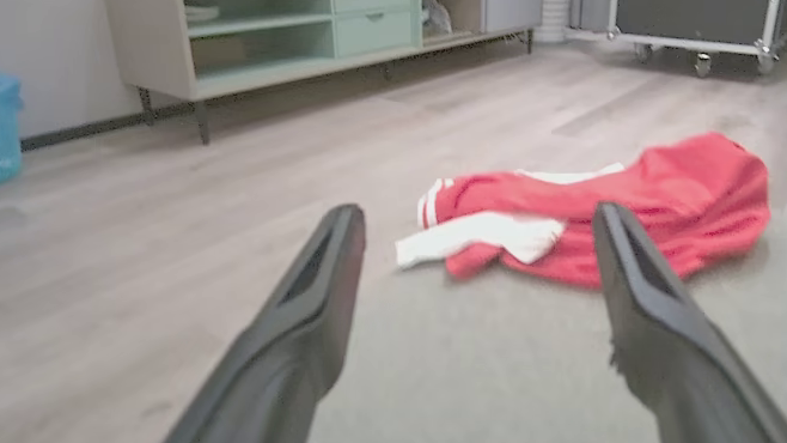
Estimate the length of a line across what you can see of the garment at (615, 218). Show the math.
Real size ~ 27.3 cm
Endpoints: (397, 256), (767, 192)
Size in pixels = sqrt((767 - 397)**2 + (256 - 192)**2) = 375 px
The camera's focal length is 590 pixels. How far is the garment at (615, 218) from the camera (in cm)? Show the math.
Distance = focal length * real size / size in pixels = 590 * 27.3 / 375 = 43.0 cm
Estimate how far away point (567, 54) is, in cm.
312.6
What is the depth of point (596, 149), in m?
1.738
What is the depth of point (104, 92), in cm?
178.8
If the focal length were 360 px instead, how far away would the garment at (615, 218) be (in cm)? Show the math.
Distance = focal length * real size / size in pixels = 360 * 27.3 / 375 = 26.2 cm
